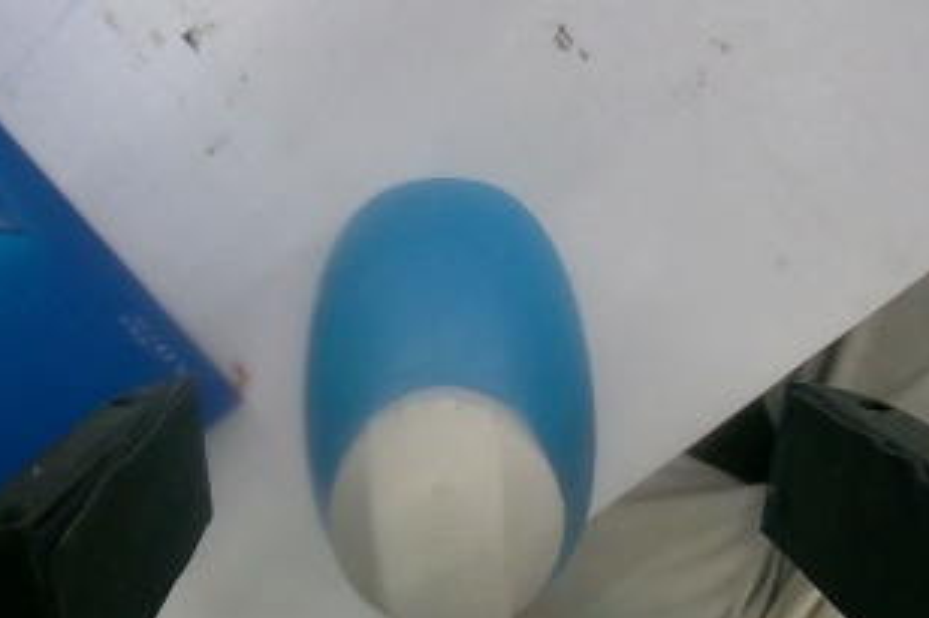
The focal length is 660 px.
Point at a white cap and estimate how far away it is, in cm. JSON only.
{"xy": [447, 517], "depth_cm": 8.2}
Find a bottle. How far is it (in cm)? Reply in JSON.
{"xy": [447, 384], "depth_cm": 9.3}
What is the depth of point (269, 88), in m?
0.259
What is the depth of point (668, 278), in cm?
26.7
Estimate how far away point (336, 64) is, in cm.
25.6
